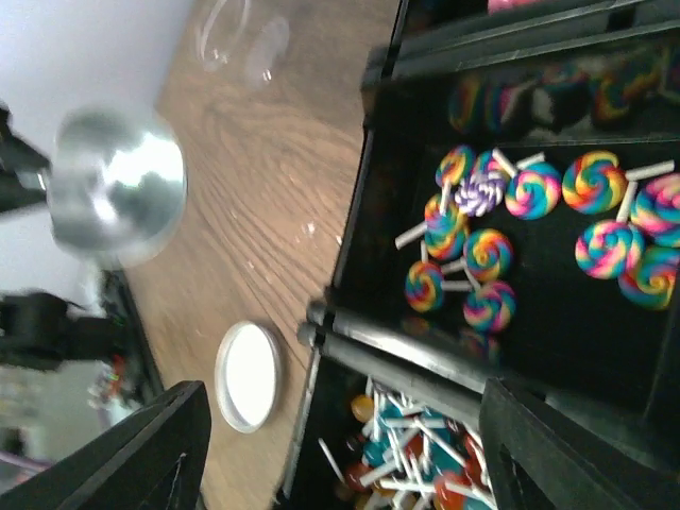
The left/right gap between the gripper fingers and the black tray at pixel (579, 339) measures 10.2cm right.
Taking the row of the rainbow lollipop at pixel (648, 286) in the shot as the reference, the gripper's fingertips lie below it.
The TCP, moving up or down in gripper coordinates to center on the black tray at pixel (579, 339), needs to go 3.7cm down.
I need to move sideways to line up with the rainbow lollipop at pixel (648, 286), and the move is 11.8cm right.
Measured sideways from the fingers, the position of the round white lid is 8.0cm left.
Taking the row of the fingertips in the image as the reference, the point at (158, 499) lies below it.
